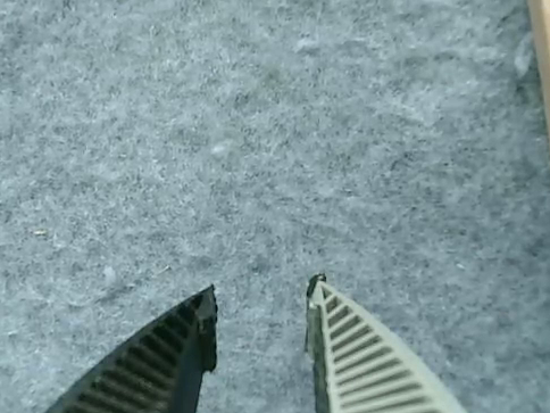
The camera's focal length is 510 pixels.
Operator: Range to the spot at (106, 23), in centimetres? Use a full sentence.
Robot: The spot at (106, 23) appears at a camera distance of 16.0 centimetres.
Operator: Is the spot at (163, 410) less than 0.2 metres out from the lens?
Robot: Yes
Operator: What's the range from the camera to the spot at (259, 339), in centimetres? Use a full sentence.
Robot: From where the picture was taken, the spot at (259, 339) is about 14.3 centimetres away.
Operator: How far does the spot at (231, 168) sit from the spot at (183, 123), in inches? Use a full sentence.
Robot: The actual distance between the spot at (183, 123) and the spot at (231, 168) is close to 0.8 inches.
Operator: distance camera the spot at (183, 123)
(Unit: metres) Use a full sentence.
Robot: Along the camera's viewing axis, the spot at (183, 123) is 0.153 metres out.
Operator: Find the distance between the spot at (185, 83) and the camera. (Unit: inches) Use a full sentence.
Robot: The spot at (185, 83) lies at roughly 6.1 inches from the camera.
